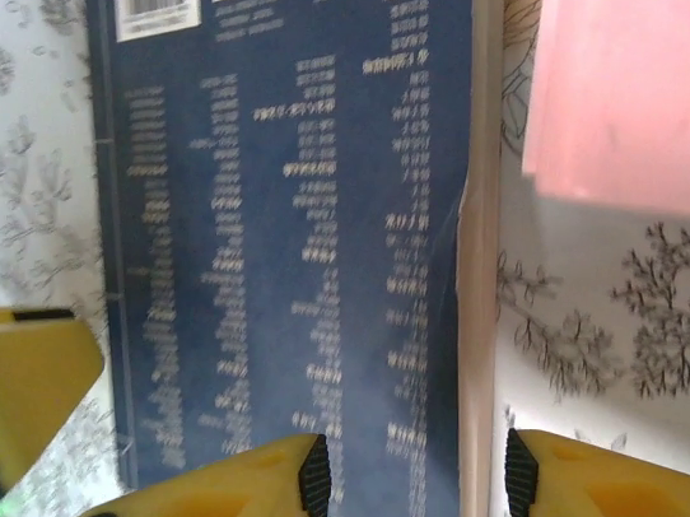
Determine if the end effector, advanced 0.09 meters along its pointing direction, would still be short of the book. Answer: no
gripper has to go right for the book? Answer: no
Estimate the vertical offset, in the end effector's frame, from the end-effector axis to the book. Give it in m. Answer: up: 0.02 meters
